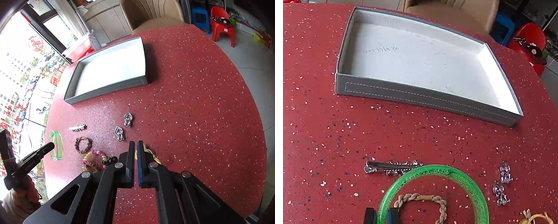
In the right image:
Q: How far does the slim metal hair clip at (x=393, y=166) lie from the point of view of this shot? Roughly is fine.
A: I'd say 20 cm.
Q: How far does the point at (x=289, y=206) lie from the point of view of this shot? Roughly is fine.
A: I'd say 14 cm.
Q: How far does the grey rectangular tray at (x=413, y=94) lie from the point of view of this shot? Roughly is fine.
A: I'd say 26 cm.
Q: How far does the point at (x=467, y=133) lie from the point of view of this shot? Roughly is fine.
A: I'd say 29 cm.
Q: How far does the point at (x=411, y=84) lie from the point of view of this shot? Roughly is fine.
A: I'd say 30 cm.
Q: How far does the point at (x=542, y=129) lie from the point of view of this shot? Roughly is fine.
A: I'd say 40 cm.
